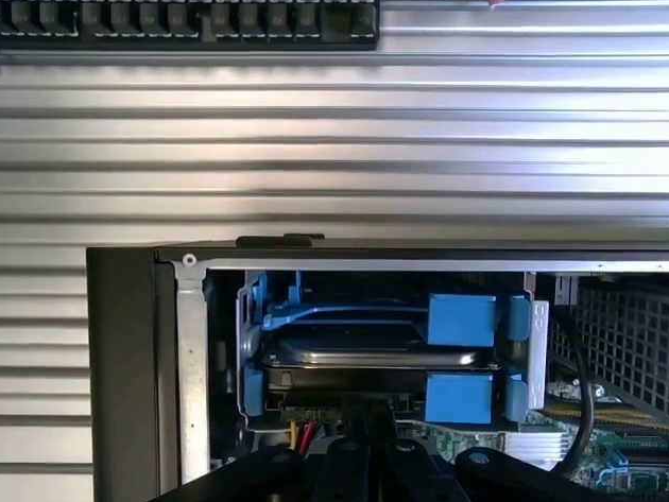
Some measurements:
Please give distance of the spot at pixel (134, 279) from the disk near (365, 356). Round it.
Around 10 cm.
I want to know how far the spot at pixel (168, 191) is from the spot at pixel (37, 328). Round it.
Around 15 cm.
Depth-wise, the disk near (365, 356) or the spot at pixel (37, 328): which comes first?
The disk near (365, 356).
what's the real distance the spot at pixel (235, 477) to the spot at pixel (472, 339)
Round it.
Around 11 cm.
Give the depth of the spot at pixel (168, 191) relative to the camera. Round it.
Around 33 cm.
